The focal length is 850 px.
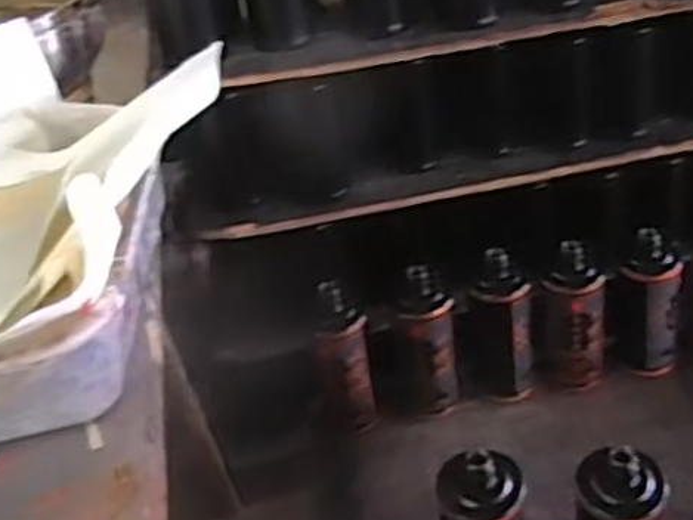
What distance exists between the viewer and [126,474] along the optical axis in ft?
2.137

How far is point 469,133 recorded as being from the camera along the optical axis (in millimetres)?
1130

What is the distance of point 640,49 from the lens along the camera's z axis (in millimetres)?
1088

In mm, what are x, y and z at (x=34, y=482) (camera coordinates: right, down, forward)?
(-224, 160, 680)

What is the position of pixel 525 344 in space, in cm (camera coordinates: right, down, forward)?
(21.9, 9.8, 100.9)

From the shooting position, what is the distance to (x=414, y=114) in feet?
3.648

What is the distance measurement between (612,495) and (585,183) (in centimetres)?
54.6

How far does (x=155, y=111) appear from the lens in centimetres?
78.7

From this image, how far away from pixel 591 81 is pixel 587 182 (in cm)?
14.9

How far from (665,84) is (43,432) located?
88.0 centimetres

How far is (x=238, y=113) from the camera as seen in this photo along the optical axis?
41.86 inches

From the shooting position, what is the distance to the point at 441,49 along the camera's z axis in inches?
39.38

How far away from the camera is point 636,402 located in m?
1.031

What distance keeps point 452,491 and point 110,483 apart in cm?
29.1

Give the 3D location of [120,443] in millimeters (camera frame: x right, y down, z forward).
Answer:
(-163, 133, 675)

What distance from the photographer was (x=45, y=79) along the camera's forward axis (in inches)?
35.46

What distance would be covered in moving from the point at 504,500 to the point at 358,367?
0.280 m
